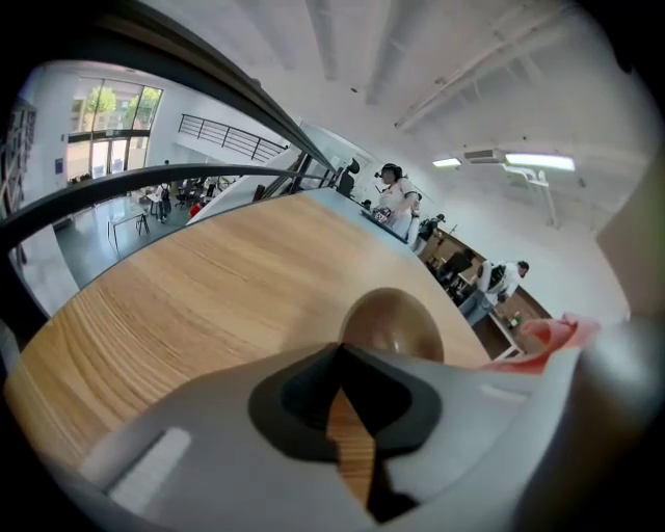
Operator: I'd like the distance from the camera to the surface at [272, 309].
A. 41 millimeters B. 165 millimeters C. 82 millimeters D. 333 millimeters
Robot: B
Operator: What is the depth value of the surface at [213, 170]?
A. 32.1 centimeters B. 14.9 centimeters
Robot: A
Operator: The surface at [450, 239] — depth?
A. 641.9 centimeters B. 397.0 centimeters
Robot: B
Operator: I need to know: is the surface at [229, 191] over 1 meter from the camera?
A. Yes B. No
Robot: A
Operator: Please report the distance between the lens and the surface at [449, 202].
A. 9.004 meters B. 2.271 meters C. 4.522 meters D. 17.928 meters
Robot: C
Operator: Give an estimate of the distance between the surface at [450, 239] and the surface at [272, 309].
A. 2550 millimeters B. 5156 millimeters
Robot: B
